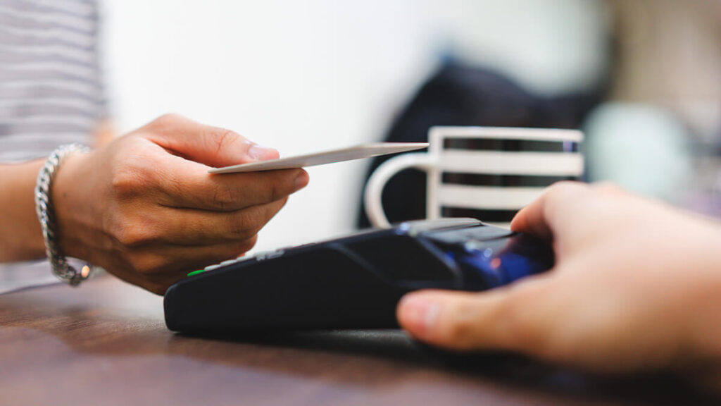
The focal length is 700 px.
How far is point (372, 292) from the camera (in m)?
0.225
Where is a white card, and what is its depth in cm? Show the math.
Location: (324, 157)
Edge pixels: (210, 173), (426, 142)
Apparent size = √((426 − 210)² + (173 − 142)²) = 218 px
Physical size ≈ 7.6 cm
Distance from the camera = focal length × physical size / apparent size = 700 × 7.6 / 218 = 24.4 cm
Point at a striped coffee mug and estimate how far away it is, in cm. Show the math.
Location: (483, 170)
Edge pixels: (364, 194), (580, 154)
Apparent size = √((580 − 364)² + (194 − 154)²) = 220 px
Physical size ≈ 12.8 cm
Distance from the camera = focal length × physical size / apparent size = 700 × 12.8 / 220 = 40.7 cm
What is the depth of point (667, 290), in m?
0.184
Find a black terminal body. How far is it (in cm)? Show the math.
Location: (352, 277)
Edge pixels: (167, 309), (548, 244)
Apparent size = √((548 − 167)² + (309 − 244)²) = 387 px
Physical size ≈ 12.8 cm
Distance from the camera = focal length × physical size / apparent size = 700 × 12.8 / 387 = 23.2 cm
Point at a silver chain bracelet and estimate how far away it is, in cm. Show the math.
Location: (50, 216)
Edge pixels: (53, 151), (63, 281)
Apparent size = √((63 − 53)² + (281 − 151)²) = 130 px
Physical size ≈ 6.7 cm
Distance from the camera = focal length × physical size / apparent size = 700 × 6.7 / 130 = 36.1 cm
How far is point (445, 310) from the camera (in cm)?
20.3
